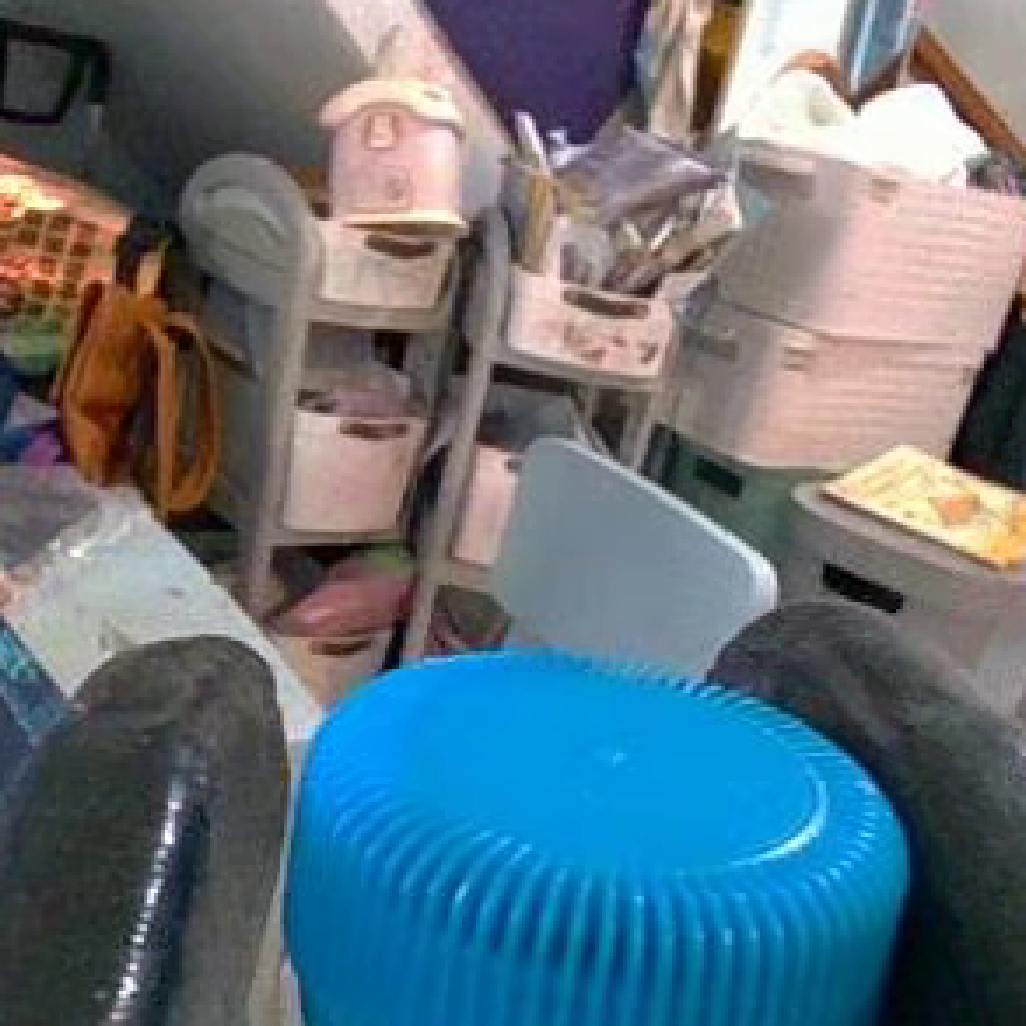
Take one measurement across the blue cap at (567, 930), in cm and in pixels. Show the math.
True span: about 3.0 cm
Edge pixels: (293, 869), (874, 1000)
Span in the image = sqrt((874 - 293)^2 + (1000 - 869)^2) = 596 px
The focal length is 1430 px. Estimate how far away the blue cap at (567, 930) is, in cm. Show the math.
Depth = focal length * true span / span in the image = 1430 * 3.0 / 596 = 7.2 cm
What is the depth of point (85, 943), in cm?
6.3
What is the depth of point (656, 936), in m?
0.065
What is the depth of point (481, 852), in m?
0.069
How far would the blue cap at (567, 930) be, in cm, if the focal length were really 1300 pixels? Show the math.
Depth = focal length * true span / span in the image = 1300 * 3.0 / 596 = 6.5 cm
